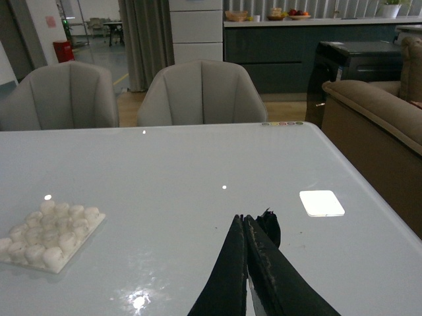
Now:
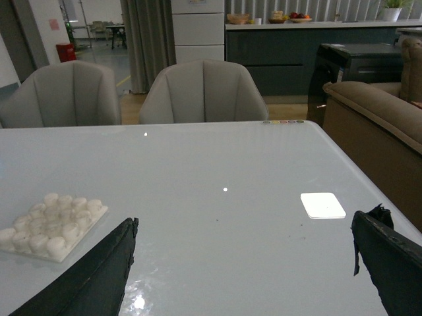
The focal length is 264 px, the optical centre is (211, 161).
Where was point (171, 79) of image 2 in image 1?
[169, 81]
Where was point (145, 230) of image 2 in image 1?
[143, 239]
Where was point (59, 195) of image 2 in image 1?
[56, 203]
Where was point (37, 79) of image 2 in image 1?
[33, 80]
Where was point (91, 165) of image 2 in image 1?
[88, 170]
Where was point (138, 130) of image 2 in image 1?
[136, 132]
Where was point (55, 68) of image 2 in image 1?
[52, 70]
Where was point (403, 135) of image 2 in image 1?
[402, 135]
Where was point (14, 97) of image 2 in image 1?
[10, 98]
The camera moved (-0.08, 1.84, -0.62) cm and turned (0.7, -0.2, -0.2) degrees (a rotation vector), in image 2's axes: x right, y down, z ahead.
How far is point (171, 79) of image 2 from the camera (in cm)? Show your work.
In image 1: (169, 81)
Lens distortion: small
Without the rotation = (169, 81) rotated by (-0.7, 0.2, 0.2) degrees = (170, 84)
Shift in y = 84 - 79 = 5 px, too small to triangulate
Depth ~ 98.7 cm
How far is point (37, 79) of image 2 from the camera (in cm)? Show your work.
In image 1: (33, 80)
Lens distortion: small
Without the rotation = (33, 80) rotated by (-0.7, 0.2, 0.2) degrees = (35, 83)
Shift in y = 83 - 79 = 4 px, too small to triangulate
Depth ~ 103.5 cm
